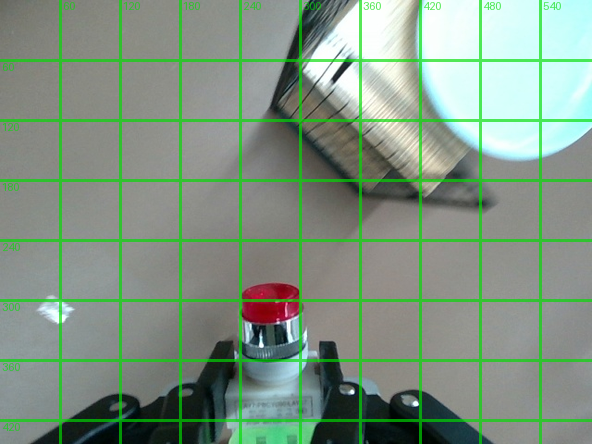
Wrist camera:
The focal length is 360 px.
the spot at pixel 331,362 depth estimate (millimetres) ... 139
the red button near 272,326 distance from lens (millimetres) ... 130
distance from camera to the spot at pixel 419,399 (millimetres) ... 107
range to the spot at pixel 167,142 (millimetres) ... 414
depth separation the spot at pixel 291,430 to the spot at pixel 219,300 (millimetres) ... 312
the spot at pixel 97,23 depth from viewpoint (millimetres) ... 387
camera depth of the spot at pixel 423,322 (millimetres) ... 495
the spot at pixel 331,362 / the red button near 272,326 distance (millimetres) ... 29
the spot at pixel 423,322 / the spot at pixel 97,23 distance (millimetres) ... 539
